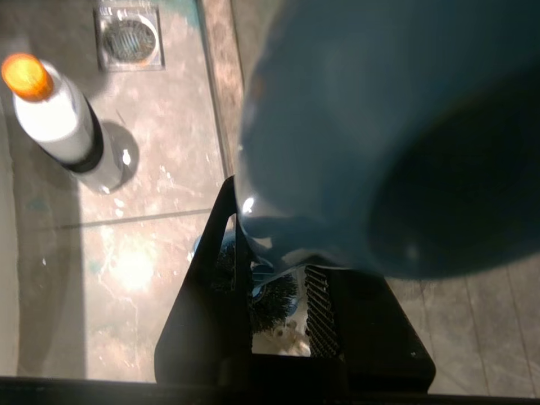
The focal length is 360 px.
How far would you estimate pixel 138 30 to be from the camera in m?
0.560

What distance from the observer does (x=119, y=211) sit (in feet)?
1.721

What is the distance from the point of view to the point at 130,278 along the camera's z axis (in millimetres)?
516

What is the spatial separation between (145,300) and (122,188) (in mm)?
171

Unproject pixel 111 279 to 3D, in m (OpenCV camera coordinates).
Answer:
(-0.231, 0.112, 0.510)

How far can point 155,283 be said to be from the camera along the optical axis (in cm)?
52.3

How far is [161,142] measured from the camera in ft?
1.793

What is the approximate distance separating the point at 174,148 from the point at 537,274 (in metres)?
0.667

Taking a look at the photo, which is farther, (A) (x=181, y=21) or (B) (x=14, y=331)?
(A) (x=181, y=21)

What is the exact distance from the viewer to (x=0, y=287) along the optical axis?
446 millimetres

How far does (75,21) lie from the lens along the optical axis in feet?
1.765

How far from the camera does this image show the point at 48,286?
19.27 inches

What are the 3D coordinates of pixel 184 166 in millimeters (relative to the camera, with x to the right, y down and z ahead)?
(-133, -57, 548)

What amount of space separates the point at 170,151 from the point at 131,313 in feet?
0.814

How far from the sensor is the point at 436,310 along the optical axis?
615 mm

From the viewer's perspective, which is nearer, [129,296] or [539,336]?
[129,296]

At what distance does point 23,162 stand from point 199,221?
0.890ft

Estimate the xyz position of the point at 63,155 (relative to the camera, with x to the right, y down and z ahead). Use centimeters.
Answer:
(-19.9, -4.5, 33.1)

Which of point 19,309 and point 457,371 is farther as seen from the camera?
point 457,371

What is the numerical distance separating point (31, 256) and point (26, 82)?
32.1 cm

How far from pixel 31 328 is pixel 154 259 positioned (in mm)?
192
